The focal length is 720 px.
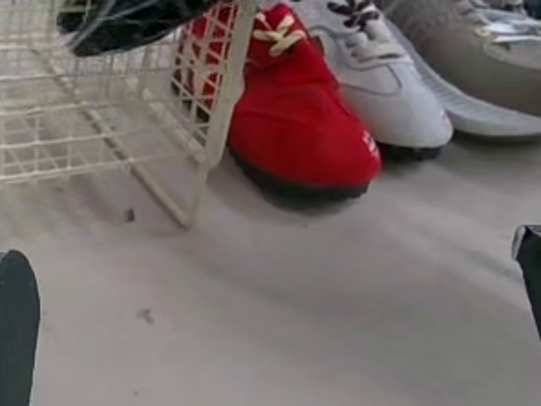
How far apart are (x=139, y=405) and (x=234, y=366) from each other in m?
0.037

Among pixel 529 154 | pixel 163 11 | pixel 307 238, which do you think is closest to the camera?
pixel 163 11

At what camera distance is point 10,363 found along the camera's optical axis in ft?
0.274

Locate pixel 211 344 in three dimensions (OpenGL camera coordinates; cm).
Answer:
(-2.0, -4.8, -24.7)

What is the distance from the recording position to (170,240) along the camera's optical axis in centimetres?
29.2

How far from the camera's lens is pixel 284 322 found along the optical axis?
0.871 ft

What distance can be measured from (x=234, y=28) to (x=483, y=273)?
6.03 inches

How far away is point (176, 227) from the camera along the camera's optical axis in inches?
11.83

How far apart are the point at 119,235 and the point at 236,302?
0.186 feet

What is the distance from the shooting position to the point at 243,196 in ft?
1.094

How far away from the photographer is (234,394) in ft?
0.755

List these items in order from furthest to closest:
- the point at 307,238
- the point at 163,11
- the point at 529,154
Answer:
1. the point at 529,154
2. the point at 307,238
3. the point at 163,11

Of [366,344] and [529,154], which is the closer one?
[366,344]

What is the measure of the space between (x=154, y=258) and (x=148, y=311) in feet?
0.104

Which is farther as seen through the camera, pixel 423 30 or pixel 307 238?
pixel 423 30

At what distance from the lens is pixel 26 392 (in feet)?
0.299

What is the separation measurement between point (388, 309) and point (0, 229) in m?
0.153

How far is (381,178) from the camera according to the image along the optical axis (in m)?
0.377

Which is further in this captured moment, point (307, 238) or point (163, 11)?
point (307, 238)

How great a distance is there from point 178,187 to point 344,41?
145 mm

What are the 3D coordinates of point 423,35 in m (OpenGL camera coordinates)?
(0.092, 0.102, -0.453)

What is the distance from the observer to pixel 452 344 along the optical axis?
0.907ft

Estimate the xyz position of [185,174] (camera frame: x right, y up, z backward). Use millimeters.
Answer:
(-39, 13, -333)
